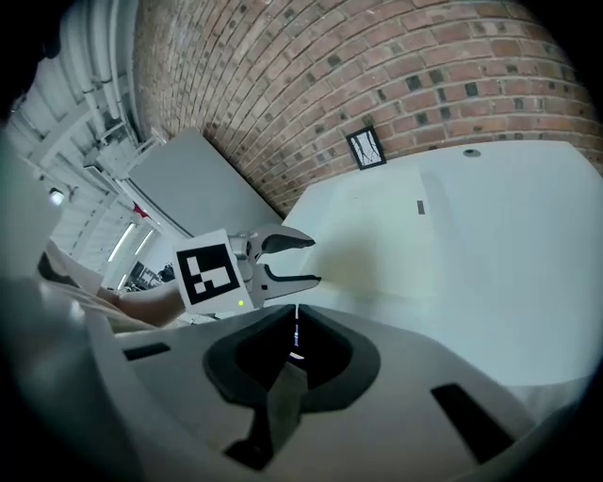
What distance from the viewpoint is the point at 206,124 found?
671mm

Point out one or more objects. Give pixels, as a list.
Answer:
- folder (377, 245)

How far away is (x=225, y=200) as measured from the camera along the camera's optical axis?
31.73 inches

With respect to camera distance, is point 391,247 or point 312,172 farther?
point 312,172

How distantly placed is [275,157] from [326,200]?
41.2cm

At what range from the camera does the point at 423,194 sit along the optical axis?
0.917ft

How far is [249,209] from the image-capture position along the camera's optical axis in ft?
3.003

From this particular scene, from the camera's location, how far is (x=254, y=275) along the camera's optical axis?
0.570 feet

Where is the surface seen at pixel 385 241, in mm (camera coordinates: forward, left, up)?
(277, -184, -9)

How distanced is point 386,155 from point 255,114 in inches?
24.05

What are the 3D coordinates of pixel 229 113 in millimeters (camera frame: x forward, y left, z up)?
(566, 372, 657)

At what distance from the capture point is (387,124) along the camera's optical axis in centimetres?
36.8

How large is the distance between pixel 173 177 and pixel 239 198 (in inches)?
16.24

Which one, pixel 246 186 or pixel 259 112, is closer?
pixel 259 112

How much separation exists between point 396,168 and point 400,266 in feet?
1.246

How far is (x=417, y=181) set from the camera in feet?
1.030

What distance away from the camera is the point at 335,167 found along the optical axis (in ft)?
2.014

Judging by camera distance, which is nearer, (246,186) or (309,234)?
(309,234)
